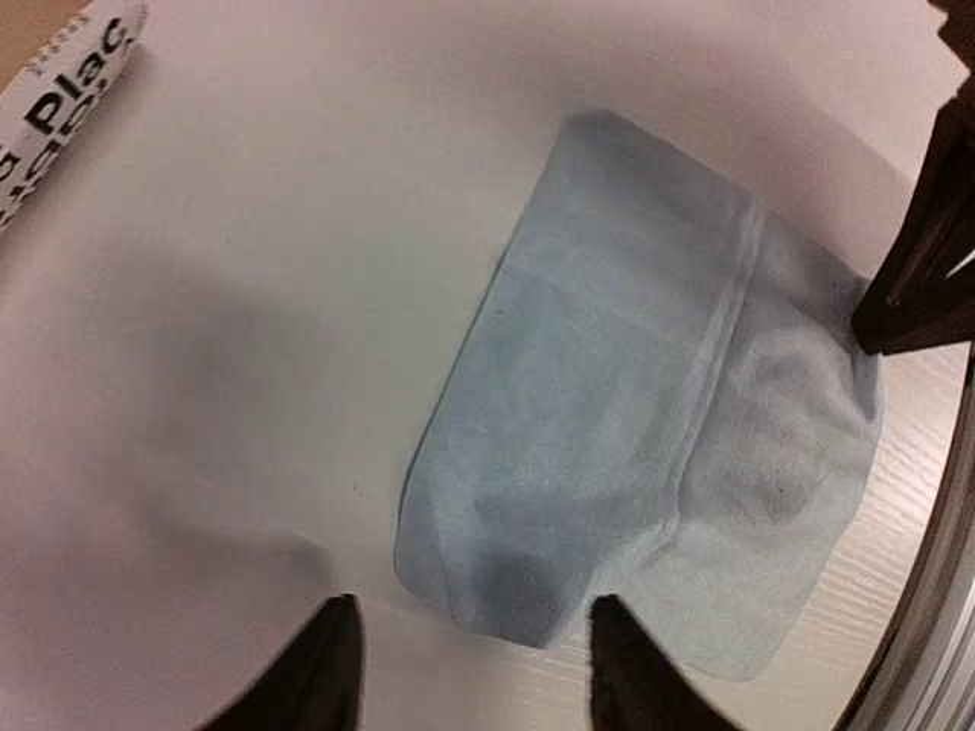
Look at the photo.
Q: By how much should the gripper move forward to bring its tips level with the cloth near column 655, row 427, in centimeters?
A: 4.6 centimeters.
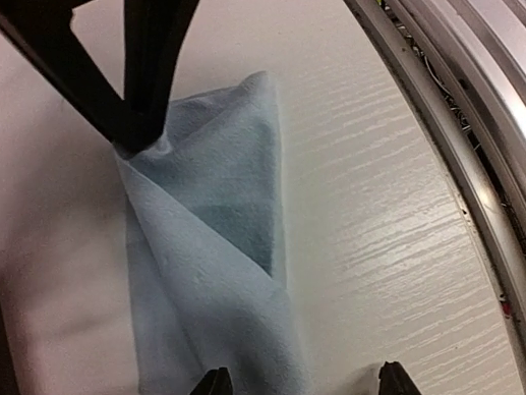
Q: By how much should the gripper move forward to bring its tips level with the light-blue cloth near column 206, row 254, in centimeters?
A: 3.4 centimeters.
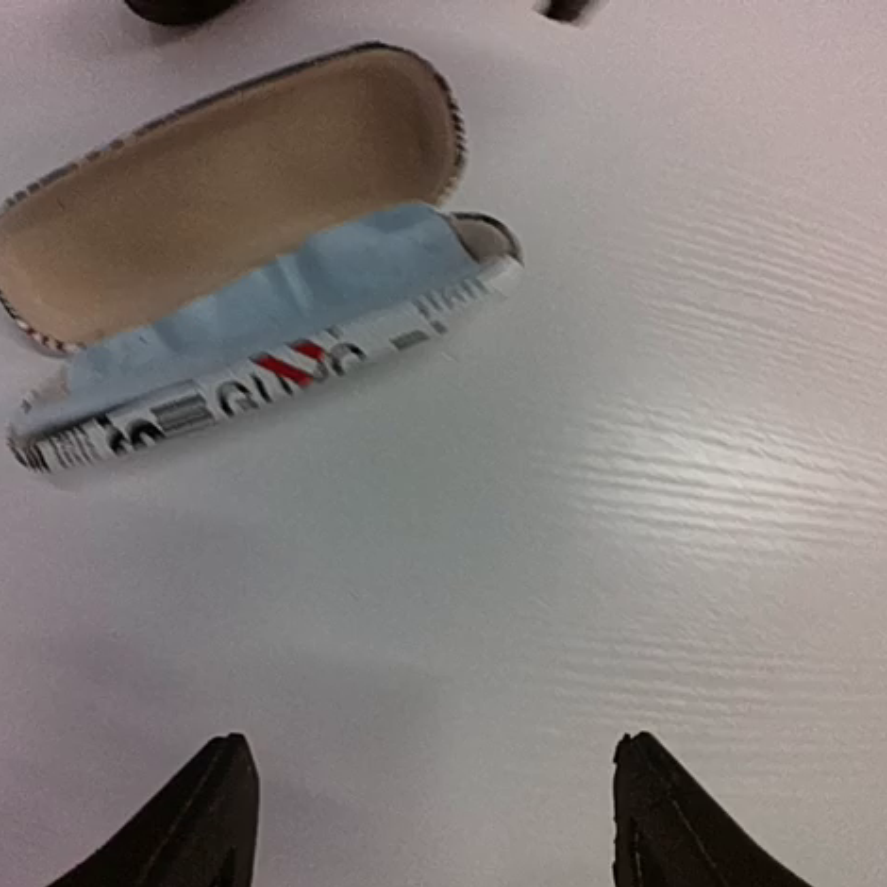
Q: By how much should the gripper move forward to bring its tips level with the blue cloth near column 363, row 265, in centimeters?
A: 13.5 centimeters.
